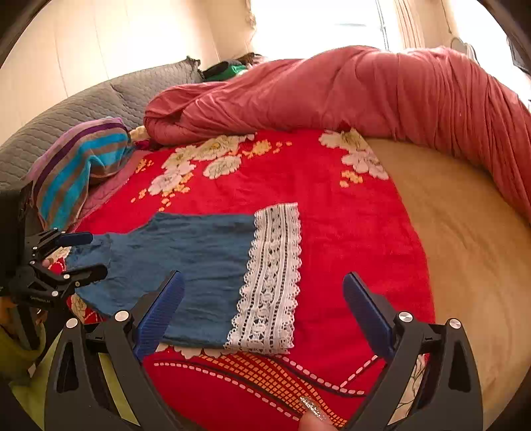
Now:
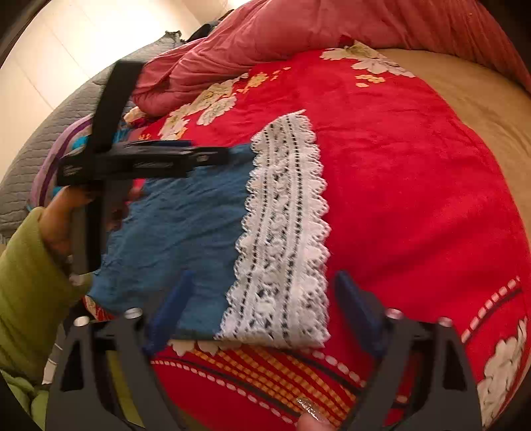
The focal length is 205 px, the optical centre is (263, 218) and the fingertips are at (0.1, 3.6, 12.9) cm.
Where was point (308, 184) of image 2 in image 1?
[290, 261]
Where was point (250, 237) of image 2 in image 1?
[250, 288]
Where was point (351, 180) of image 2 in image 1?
[317, 263]
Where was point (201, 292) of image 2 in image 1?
[210, 317]
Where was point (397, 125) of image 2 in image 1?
[358, 227]
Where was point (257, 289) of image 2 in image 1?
[253, 319]
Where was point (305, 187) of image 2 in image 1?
[289, 263]
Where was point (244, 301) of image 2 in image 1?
[245, 324]
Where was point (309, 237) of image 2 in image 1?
[288, 294]
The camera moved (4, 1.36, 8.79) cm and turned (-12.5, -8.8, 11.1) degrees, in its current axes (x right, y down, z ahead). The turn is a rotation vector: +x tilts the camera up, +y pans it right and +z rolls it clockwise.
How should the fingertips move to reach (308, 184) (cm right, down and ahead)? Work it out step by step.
Match in image 1: (290, 261)
Lens distortion: too large to triangulate
Estimated depth ≈ 14.3 cm
Right of the camera = (x - centre x) · depth / focal length = (308 - 263) · 14.3 / 205 = 3.1 cm
Down from the camera = (y - centre y) · depth / focal length = (184 - 218) · 14.3 / 205 = -2.4 cm
From the fingertips = (right, down, depth) - fingertips = (3.1, -2.4, 14.3) - (0.1, 3.6, 12.9) = (3.0, -6.0, 1.4) cm
Would closing now pinch that exact spot? no
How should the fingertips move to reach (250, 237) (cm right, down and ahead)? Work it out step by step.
Match in image 1: (250, 288)
Lens distortion: small
With the camera's turn undone = (250, 288) rotated by (12.5, 8.8, -11.1) degrees = (290, 239)
Parallax in x = 290 - 250 = 40 px
Pixels from centre = 290 - 263 = 27 px
Depth = (focal length · move right - pixels from centre · move ahead) / parallax = (205 · 4 - 27 · 8.79) / 40 = (820 - 237.33) / 40 = 582.67 / 40 = 14.6 cm
Right of the camera = (x - centre x) · depth / focal length = (250 - 263) · 14.6 / 205 = -0.9 cm
Down from the camera = (y - centre y) · depth / focal length = (237 - 218) · 14.6 / 205 = 1.4 cm
From the fingertips = (right, down, depth) - fingertips = (-0.9, 1.4, 14.6) - (0.1, 3.6, 12.9) = (-1.0, -2.2, 1.7) cm
Would closing now pinch that exact spot? no
